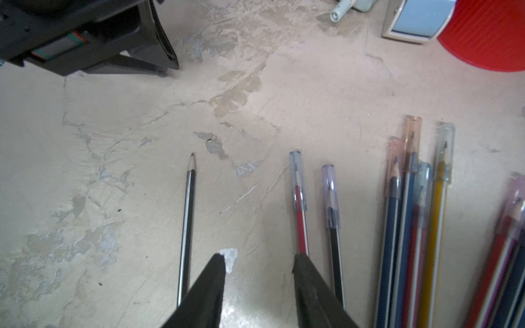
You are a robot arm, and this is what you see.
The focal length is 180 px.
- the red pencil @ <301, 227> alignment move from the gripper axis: 3 centimeters to the right; 2 centimeters down
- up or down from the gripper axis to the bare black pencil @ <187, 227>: down
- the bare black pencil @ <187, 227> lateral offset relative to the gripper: 6 centimeters to the left
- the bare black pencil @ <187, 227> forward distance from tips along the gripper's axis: 6 centimeters
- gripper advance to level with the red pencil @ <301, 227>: 5 centimeters
